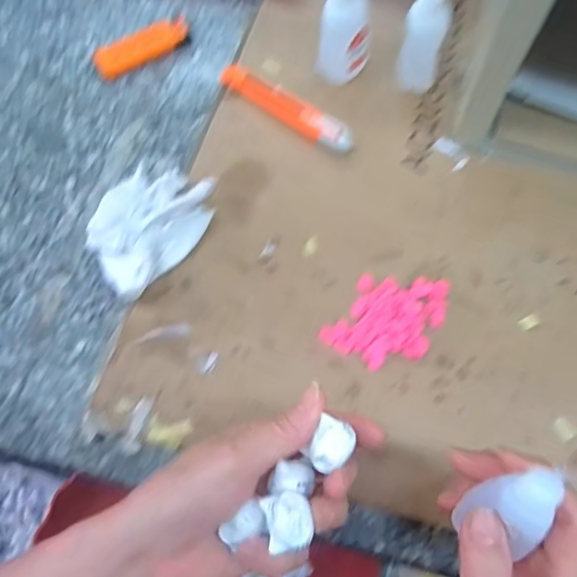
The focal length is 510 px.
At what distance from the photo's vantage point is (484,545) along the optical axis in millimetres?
208

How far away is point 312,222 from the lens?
37.2 cm

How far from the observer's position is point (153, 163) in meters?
0.406

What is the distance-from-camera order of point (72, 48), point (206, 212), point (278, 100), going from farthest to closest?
point (72, 48) → point (278, 100) → point (206, 212)

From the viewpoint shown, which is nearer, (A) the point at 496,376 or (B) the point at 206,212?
(A) the point at 496,376

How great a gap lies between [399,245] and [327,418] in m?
0.164

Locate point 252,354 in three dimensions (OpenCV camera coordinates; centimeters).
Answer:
(-2.4, 4.4, 33.9)

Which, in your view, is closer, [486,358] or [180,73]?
[486,358]

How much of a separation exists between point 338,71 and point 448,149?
0.106m

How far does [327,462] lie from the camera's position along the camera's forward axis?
23.9 cm

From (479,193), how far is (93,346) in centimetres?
30.1

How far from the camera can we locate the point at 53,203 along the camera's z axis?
39.8 cm

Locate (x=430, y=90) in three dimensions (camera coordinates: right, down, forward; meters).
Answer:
(0.116, -0.161, 0.412)

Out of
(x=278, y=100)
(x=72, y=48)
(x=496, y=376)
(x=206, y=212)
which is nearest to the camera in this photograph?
(x=496, y=376)

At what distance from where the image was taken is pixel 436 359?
33.4 cm

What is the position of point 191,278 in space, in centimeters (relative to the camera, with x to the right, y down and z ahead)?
(-6.7, -0.7, 35.7)

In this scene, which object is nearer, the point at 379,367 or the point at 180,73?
the point at 379,367

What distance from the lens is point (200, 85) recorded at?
432 millimetres

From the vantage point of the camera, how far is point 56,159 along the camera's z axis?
0.412 metres

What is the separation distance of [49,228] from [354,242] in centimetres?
22.7

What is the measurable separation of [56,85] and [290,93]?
0.195m

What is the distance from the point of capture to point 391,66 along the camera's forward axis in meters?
0.417

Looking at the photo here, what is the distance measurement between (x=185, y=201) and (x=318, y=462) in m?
0.204
